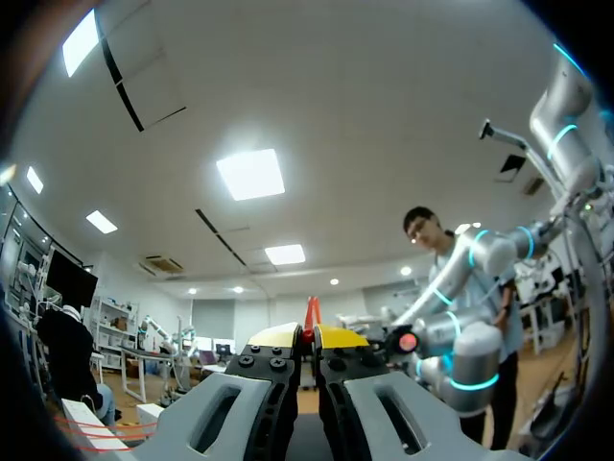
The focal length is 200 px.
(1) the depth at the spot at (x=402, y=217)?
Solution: ~112 inches
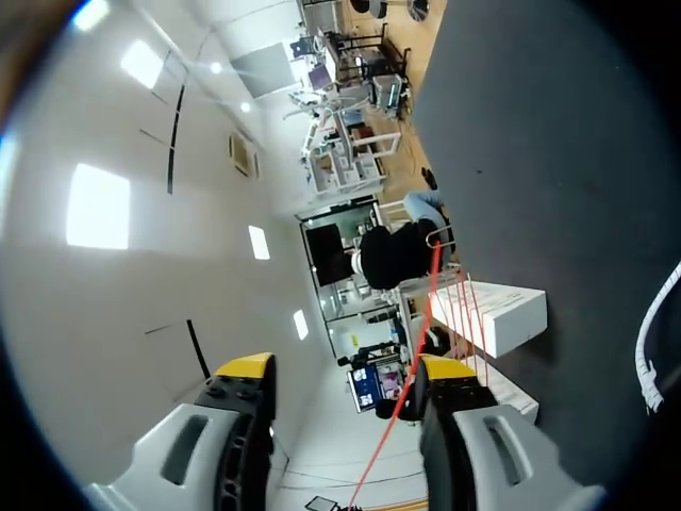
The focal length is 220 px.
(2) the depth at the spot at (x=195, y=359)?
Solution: ~62 inches
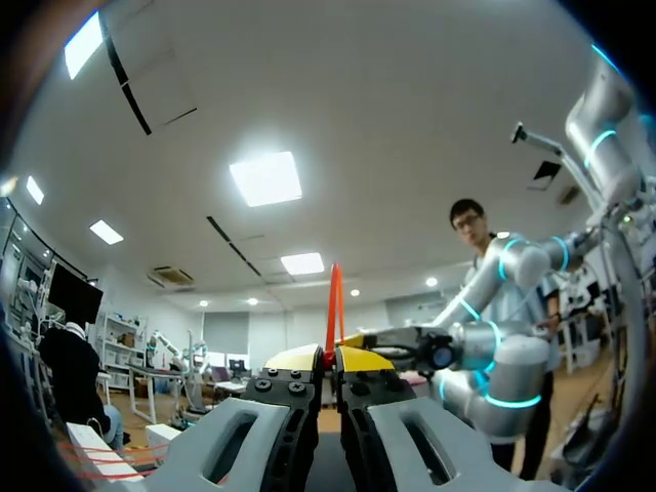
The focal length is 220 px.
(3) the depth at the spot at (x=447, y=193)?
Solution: ~89 inches
